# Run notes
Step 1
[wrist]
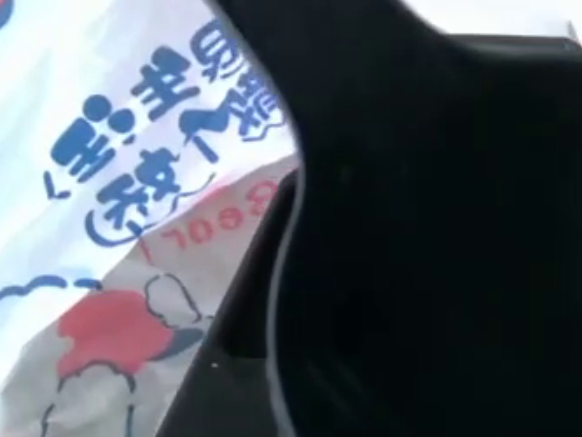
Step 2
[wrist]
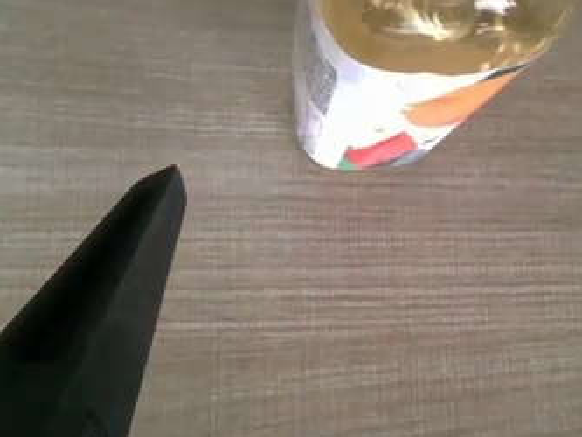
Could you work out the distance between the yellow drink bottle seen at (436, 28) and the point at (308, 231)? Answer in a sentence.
Going straight from the yellow drink bottle seen at (436, 28) to the point at (308, 231) covers 140 millimeters.
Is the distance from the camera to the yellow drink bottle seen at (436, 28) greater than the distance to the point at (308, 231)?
No.
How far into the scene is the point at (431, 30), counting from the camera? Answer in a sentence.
Relative to the camera, the point at (431, 30) sits at a depth of 121 millimeters.
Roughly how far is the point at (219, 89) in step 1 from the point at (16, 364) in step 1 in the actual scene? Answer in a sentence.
A straight line from the point at (219, 89) in step 1 to the point at (16, 364) in step 1 would be 138 millimeters long.
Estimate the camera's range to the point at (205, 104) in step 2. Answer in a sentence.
In camera coordinates, the point at (205, 104) in step 2 has a depth of 257 millimeters.
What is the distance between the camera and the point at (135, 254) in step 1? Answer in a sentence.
The scene depth at the point at (135, 254) in step 1 is 261 millimeters.
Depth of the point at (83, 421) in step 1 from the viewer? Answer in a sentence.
The camera's distance to the point at (83, 421) in step 1 comes out to 240 millimeters.
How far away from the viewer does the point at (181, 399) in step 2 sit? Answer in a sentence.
Measured from the camera, the point at (181, 399) in step 2 is 238 millimeters away.
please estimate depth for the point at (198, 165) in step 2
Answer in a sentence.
Relative to the camera, the point at (198, 165) in step 2 sits at a depth of 252 millimeters.
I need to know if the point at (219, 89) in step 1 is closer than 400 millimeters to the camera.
Yes.
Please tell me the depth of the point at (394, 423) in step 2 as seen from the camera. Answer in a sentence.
The camera's distance to the point at (394, 423) in step 2 comes out to 240 millimeters.
